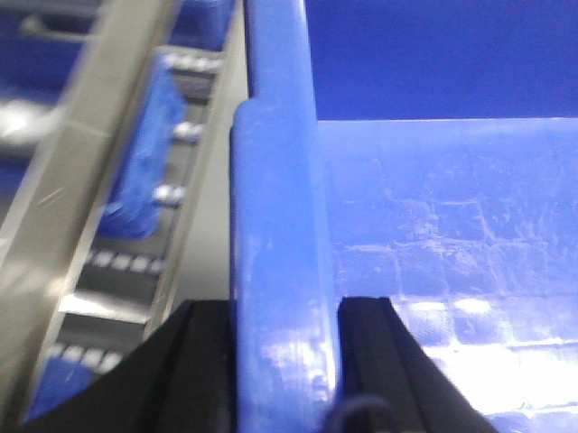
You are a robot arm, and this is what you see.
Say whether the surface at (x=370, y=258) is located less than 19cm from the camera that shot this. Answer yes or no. No
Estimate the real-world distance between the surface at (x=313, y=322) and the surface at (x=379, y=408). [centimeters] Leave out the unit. 1.9
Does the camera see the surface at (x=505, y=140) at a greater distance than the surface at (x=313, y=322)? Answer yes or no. Yes
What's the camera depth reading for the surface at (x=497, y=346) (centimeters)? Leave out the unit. 25.4
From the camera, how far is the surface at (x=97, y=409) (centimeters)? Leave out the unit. 6.8
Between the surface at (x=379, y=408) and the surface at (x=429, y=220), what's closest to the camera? surface at (x=379, y=408)
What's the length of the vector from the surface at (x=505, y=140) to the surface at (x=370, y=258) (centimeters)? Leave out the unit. 12.7
